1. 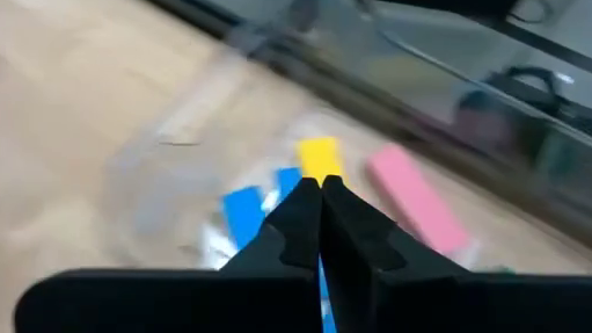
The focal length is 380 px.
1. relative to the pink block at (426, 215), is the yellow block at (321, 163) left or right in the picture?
Left.
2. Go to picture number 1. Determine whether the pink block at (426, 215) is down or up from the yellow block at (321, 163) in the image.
Down.
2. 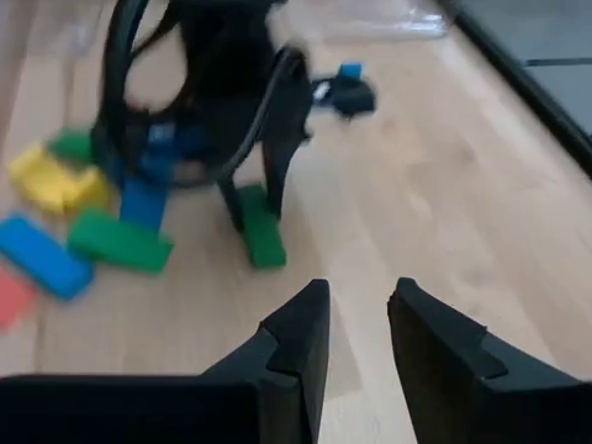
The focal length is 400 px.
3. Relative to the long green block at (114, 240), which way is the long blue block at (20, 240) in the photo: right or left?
Left.
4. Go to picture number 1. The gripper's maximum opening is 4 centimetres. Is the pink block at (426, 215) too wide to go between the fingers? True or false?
False.
